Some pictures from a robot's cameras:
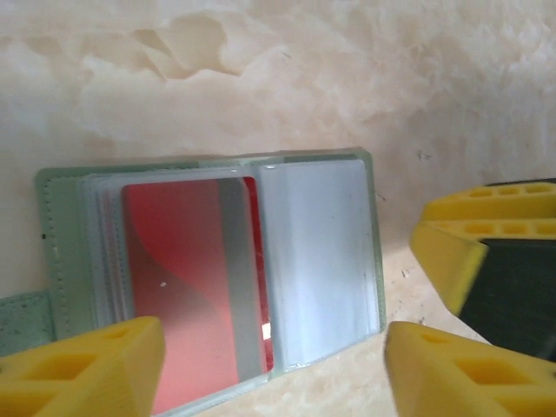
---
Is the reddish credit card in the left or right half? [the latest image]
Left
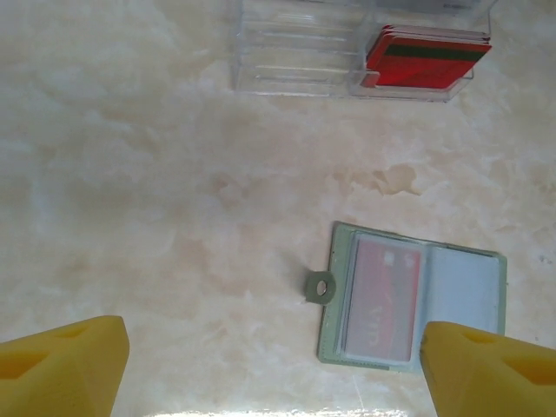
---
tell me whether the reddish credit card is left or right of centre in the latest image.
Right
